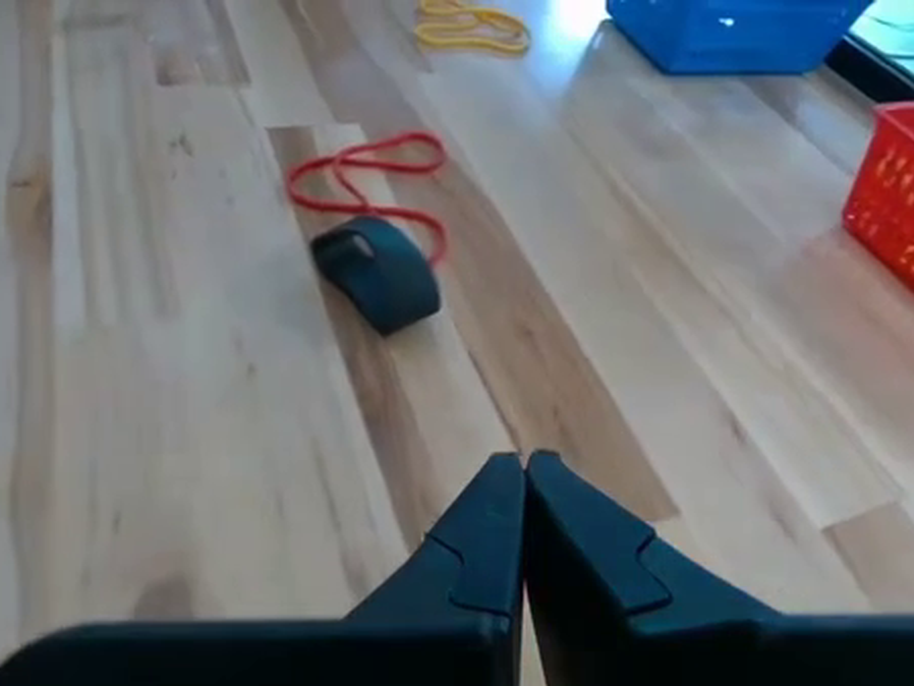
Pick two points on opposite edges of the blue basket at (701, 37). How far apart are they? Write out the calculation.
Actual size ≈ 14.0 cm
Opposite edges: (630, 36), (841, 36)
Size in pixels = 841 - 630 = 211 px
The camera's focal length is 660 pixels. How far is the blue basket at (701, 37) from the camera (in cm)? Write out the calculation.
Depth = focal length × actual size / size in pixels = 660 × 14.0 / 211 = 43.8 cm
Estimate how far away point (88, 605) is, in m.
0.163
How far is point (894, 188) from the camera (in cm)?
30.6
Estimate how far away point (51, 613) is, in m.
0.160
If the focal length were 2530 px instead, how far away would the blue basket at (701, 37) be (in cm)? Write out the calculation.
Depth = focal length × actual size / size in pixels = 2530 × 14.0 / 211 = 167.9 cm
